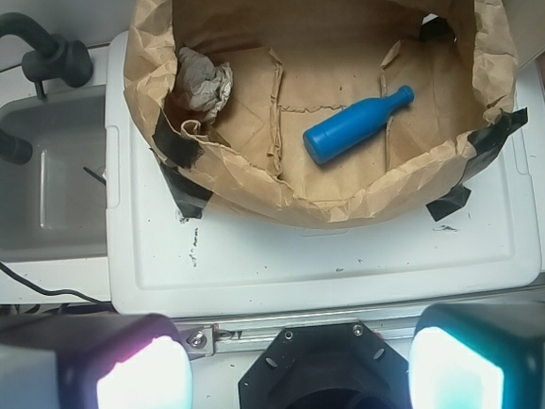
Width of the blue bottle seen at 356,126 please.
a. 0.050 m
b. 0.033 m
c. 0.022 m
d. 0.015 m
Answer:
b
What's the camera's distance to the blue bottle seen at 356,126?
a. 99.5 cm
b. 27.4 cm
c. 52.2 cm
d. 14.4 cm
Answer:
b
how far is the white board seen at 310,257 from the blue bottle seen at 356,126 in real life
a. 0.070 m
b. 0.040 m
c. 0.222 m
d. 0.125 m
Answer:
d
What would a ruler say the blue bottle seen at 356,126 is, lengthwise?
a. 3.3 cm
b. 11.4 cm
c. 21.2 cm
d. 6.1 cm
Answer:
b
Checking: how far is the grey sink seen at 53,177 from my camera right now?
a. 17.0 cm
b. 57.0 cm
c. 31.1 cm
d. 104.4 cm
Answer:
c
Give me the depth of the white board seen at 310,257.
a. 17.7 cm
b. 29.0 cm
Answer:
b
